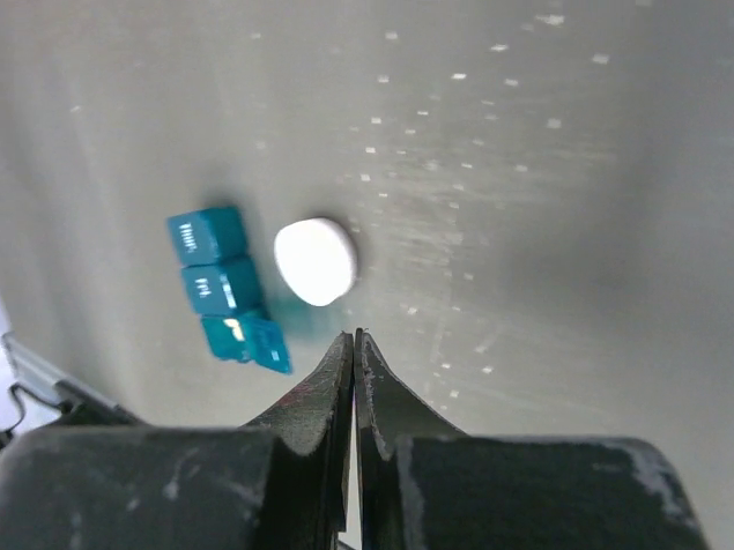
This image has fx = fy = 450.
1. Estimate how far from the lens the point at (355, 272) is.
Approximately 20.8 cm.
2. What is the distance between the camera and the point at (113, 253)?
Approximately 36.3 cm.
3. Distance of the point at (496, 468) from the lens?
Approximately 3.2 cm.
